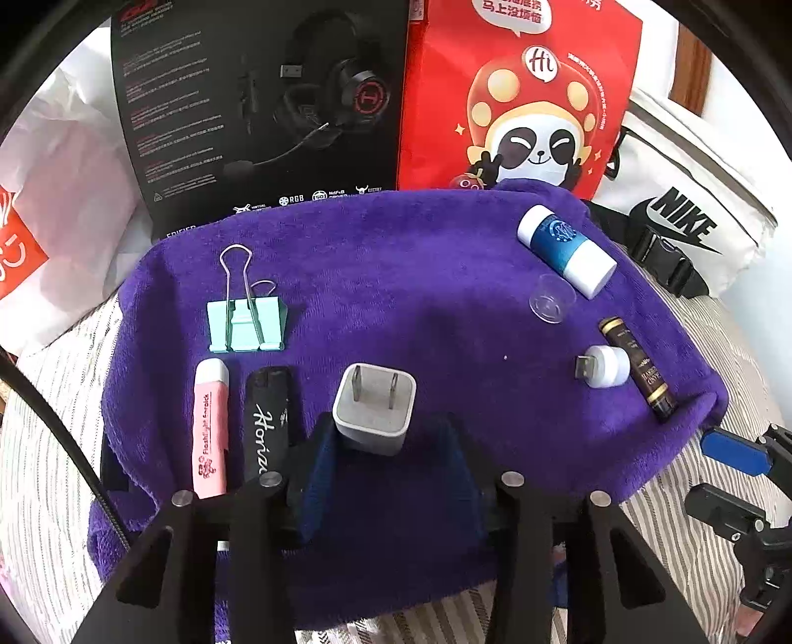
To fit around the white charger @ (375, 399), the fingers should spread 2.7 centimeters.
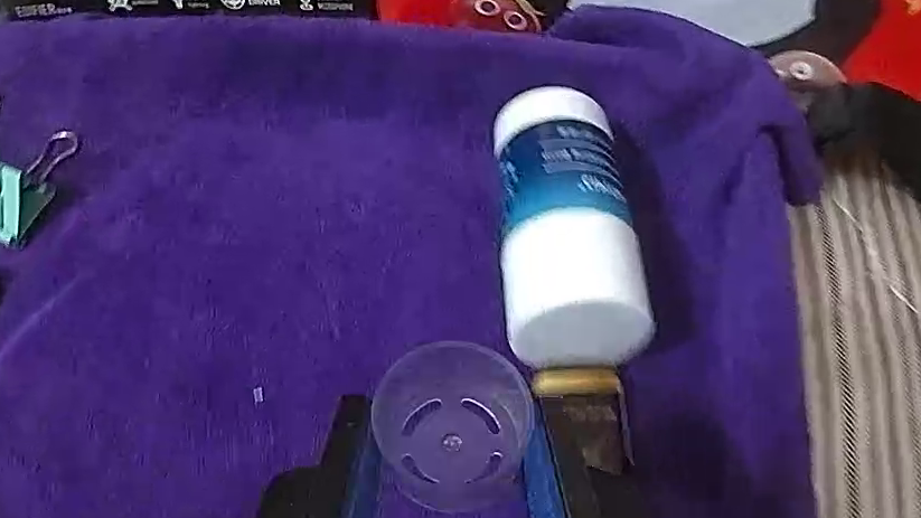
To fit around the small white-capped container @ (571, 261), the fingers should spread 3.3 centimeters.
